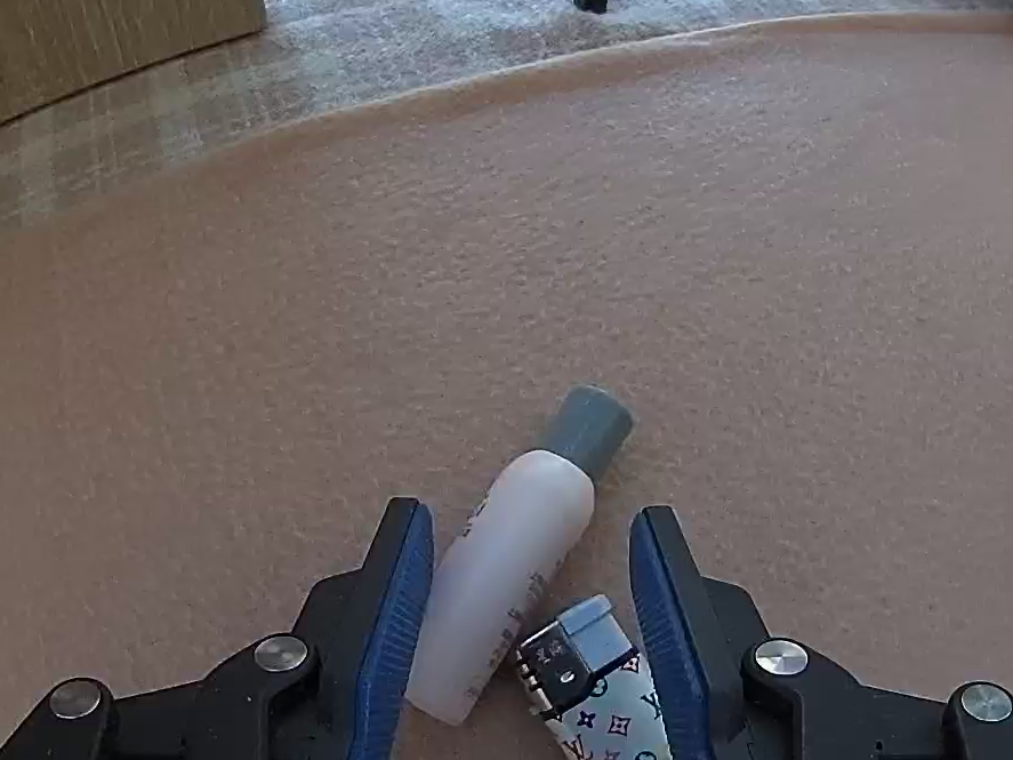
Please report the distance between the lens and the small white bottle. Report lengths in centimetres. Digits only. 12.0
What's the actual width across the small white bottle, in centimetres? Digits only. 1.9
